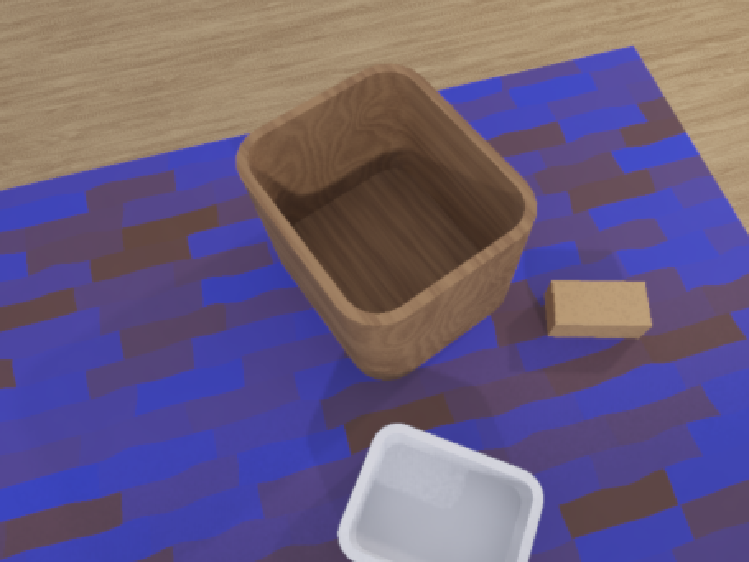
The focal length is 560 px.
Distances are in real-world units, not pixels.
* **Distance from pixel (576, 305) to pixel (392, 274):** 11.6 cm
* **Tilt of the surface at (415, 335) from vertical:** 0°
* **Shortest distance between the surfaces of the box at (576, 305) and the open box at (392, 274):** 2.4 cm
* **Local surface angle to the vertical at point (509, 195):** 1°
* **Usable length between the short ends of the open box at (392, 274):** 12.2 cm
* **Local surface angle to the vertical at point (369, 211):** 90°
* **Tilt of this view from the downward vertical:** 25°
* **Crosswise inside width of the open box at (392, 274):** 10.3 cm
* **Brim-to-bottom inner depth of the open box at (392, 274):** 9.1 cm
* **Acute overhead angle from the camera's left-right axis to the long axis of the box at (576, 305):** 3°
